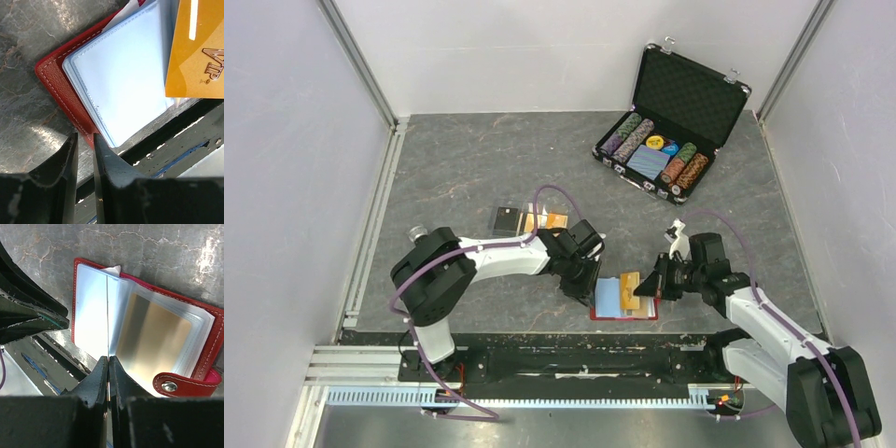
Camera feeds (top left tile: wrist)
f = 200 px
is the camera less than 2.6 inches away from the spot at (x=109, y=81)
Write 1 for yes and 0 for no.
0

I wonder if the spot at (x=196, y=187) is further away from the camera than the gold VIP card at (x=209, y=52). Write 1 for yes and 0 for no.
0

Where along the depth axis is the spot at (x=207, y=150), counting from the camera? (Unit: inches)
About 12.2 inches

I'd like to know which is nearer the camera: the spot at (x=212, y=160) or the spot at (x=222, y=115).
The spot at (x=222, y=115)

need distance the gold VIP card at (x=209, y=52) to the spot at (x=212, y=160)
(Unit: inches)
About 11.3 inches

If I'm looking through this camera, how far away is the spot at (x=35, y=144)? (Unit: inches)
About 5.4 inches

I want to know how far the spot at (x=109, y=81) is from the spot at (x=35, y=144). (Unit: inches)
About 2.7 inches

